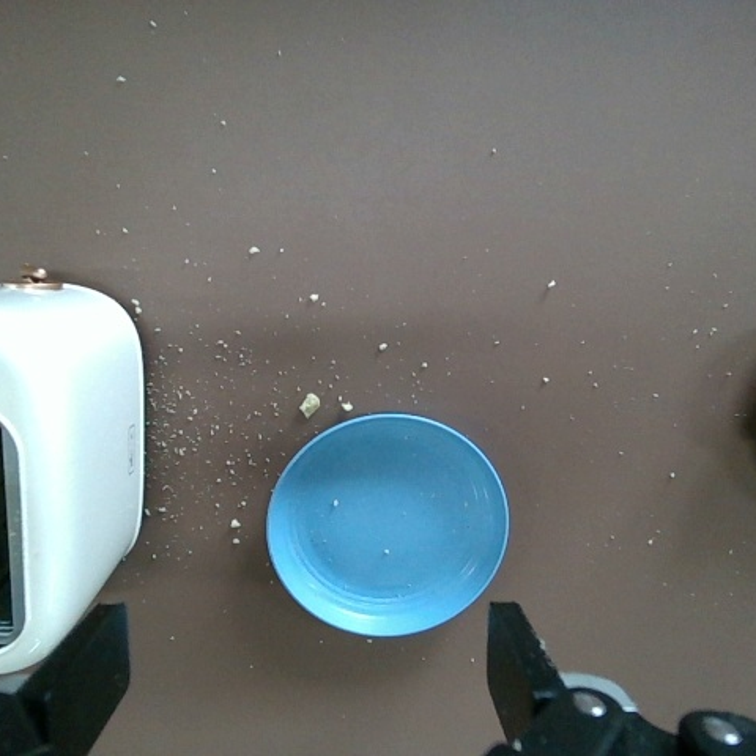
(1) Turning the photo upside down by flipping it top to bottom, on which side would the toaster appear, left or right?
Solution: left
(2) Of right or left, which half of the picture lacks the toaster?
Solution: right
